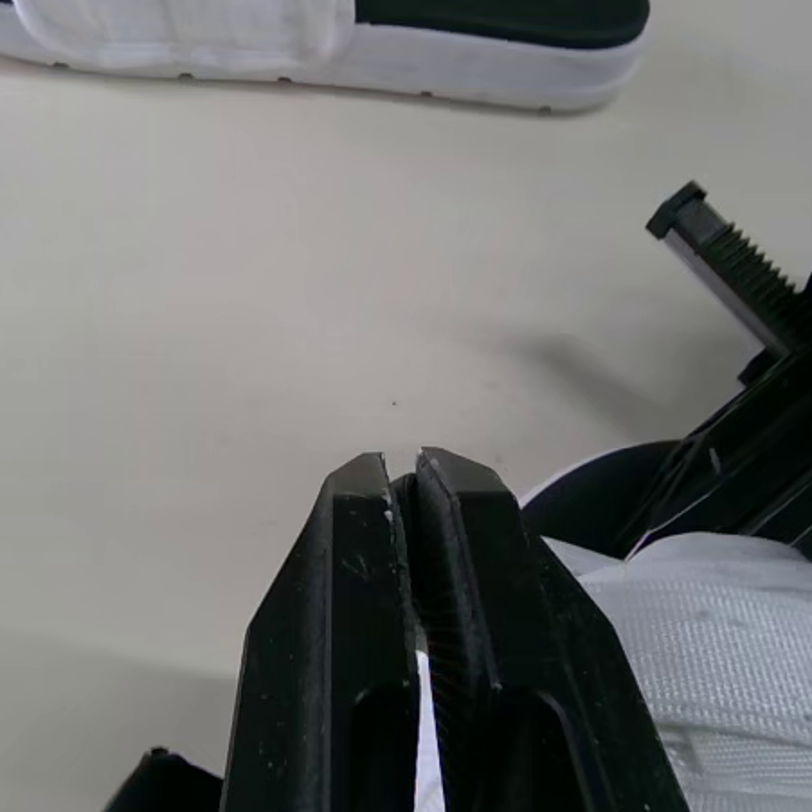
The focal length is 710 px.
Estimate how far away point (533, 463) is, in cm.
18.0
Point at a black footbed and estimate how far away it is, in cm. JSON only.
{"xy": [584, 18], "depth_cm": 24.1}
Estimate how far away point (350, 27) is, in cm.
22.6
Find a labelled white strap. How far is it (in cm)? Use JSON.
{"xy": [105, 27], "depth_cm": 21.8}
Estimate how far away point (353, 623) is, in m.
0.062
